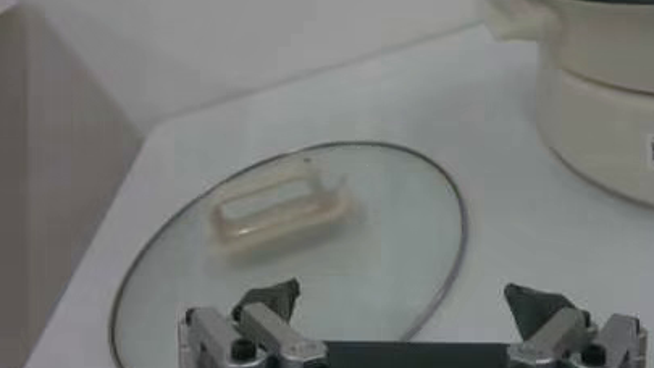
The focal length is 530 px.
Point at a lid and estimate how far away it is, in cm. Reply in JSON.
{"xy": [339, 217], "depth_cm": 39.4}
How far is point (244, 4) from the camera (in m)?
0.65
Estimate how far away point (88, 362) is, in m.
0.37
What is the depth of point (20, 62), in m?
0.66
